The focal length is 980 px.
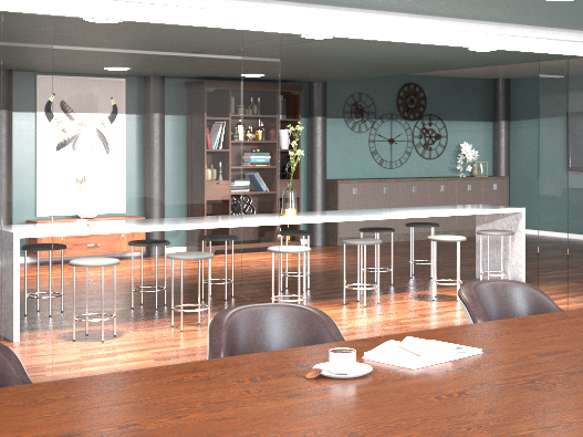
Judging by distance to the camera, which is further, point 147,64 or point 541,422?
point 147,64

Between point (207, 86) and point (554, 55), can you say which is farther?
point (554, 55)

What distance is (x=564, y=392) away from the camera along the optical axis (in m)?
2.22

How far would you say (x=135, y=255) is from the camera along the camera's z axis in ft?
16.3

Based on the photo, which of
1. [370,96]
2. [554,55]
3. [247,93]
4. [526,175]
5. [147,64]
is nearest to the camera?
[147,64]

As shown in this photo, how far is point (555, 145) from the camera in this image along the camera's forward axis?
6555 millimetres

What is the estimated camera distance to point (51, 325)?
15.7 ft

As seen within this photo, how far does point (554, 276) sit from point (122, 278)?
10.2 ft

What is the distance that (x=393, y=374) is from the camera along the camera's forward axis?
2405 millimetres

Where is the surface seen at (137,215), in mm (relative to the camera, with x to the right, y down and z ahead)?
(-770, -19, 4968)

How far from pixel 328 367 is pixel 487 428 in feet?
1.95

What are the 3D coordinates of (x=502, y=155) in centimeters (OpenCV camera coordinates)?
(304, -90, 1396)

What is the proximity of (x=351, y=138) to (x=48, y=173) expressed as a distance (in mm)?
8355

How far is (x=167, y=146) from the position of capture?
5.03m

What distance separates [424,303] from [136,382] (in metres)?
5.68

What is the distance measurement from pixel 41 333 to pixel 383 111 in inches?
349

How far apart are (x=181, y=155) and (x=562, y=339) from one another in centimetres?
270

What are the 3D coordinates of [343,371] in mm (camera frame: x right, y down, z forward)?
(126, 365, 2383)

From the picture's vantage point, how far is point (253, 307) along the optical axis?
310cm

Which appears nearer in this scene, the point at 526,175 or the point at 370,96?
the point at 370,96

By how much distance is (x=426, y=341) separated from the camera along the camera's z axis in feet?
8.67

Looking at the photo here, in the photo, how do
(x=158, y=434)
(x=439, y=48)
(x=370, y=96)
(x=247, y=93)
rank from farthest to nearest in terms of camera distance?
1. (x=370, y=96)
2. (x=439, y=48)
3. (x=247, y=93)
4. (x=158, y=434)

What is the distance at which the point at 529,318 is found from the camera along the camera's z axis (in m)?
3.16
